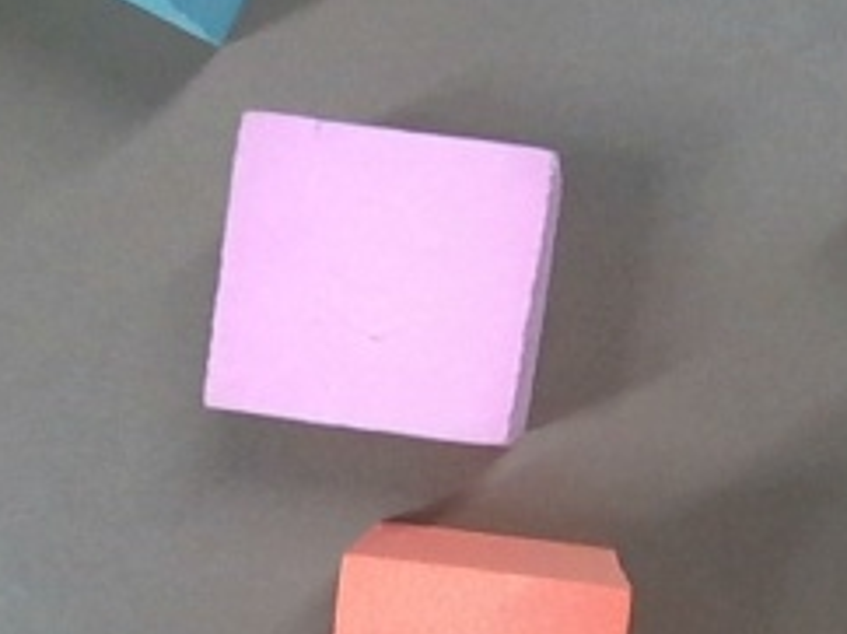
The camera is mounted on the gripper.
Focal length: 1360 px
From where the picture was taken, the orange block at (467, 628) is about 27.6 cm away.
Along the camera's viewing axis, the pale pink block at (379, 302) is 27.1 cm out.
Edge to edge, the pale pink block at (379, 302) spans 6.5 cm.
